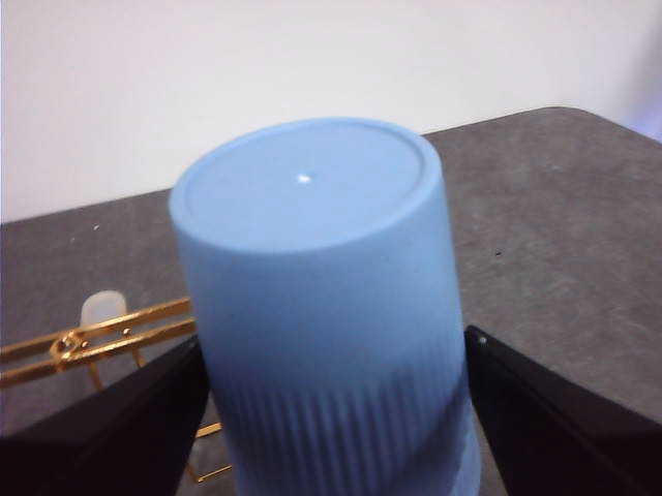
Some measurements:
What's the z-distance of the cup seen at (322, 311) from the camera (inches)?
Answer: Roughly 3.3 in.
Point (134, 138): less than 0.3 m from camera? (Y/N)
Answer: N
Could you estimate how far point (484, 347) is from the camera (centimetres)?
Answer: Around 11.6 cm.
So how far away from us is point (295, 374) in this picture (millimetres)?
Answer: I'd say 89 mm.
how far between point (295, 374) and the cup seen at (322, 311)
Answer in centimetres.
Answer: My estimate is 1.5 cm.
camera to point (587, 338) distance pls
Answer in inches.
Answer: It's about 16.2 in away.
